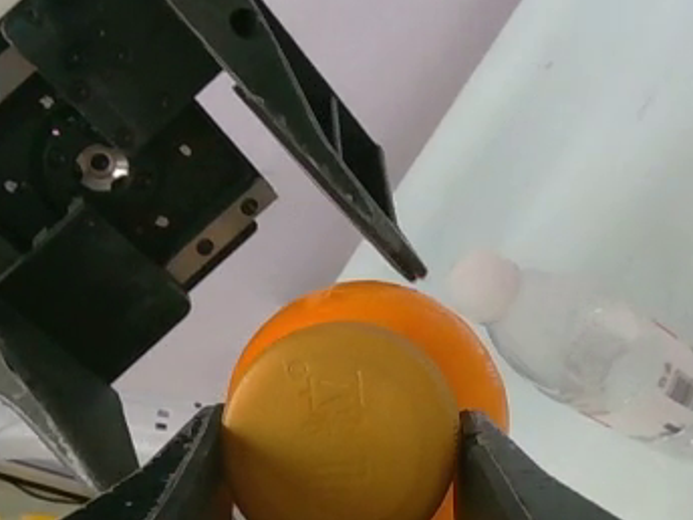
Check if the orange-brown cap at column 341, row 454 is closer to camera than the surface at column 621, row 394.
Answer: yes
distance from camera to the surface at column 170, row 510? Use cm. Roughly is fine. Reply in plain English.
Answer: From where the picture was taken, the surface at column 170, row 510 is about 9 cm away.
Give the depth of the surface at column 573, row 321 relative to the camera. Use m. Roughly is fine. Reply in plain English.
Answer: The distance between the lens and the surface at column 573, row 321 is 0.38 m.
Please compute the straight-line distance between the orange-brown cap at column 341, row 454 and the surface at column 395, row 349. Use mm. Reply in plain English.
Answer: Taking depth into account, the orange-brown cap at column 341, row 454 and the surface at column 395, row 349 are 20 mm apart.
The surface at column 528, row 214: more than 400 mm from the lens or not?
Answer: yes
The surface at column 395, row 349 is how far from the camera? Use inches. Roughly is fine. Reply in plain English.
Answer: The camera is separated from the surface at column 395, row 349 by 5 in.
